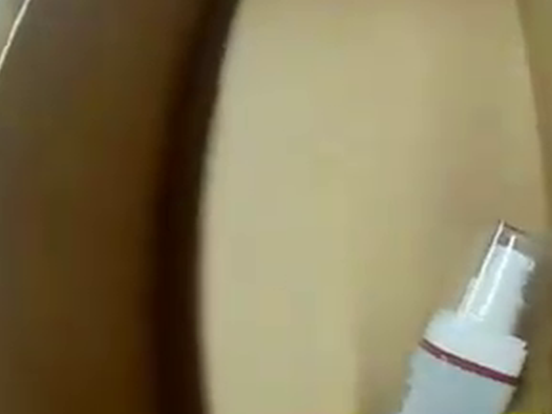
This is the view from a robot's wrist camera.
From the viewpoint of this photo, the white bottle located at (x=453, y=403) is 8.9 centimeters away.
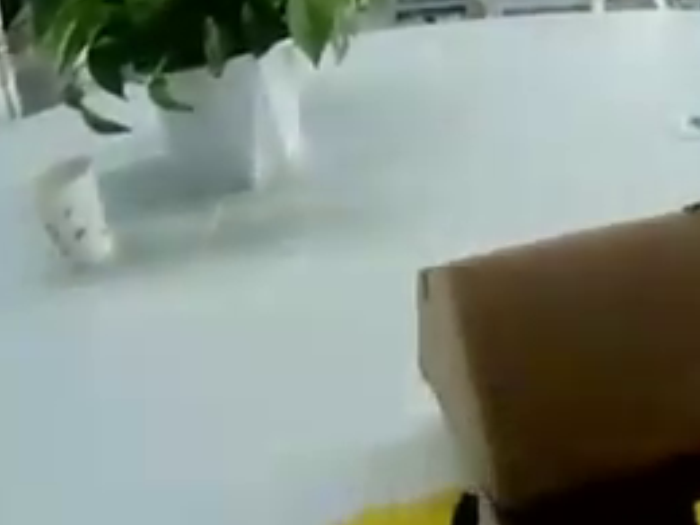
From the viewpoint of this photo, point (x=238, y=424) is 31.3 centimeters away.
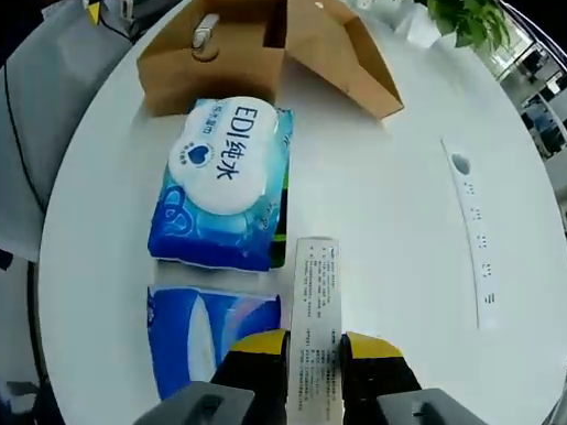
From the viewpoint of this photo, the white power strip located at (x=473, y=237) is 24.1 centimeters away.
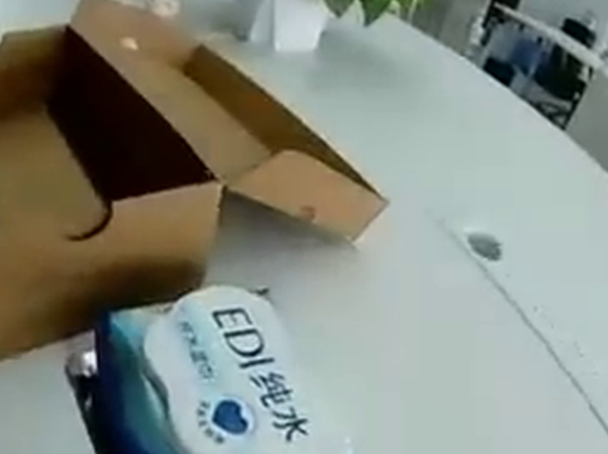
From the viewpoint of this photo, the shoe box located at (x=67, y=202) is 34.7 centimeters away.
